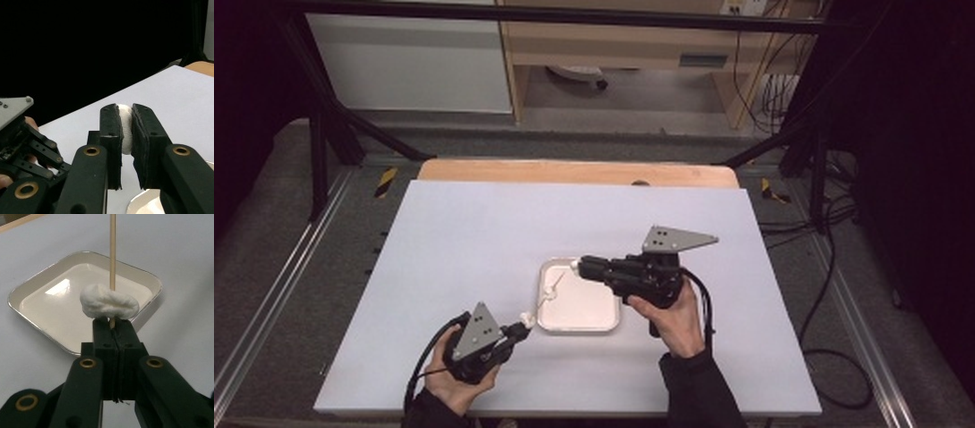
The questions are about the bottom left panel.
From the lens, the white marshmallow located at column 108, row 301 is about 100 millimeters away.
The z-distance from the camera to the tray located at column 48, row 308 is 239 millimeters.
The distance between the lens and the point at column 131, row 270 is 268 millimeters.
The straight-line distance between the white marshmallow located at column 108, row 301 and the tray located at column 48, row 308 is 158 millimeters.
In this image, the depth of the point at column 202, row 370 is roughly 183 millimeters.
